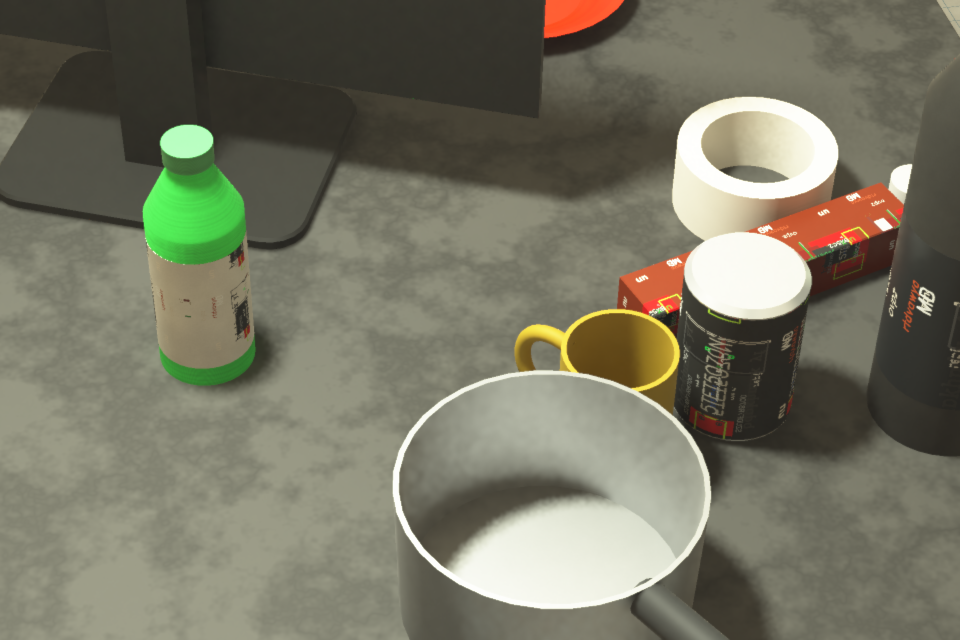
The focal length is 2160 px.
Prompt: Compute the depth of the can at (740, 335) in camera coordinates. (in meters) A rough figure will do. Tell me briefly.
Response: The can at (740, 335) has a depth from the camera of 1.2 metres.

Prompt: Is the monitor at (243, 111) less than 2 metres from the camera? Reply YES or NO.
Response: YES.

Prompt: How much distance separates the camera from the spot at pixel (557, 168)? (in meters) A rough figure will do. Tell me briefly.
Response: The z-distance from the camera to the spot at pixel (557, 168) is 1.5 metres.

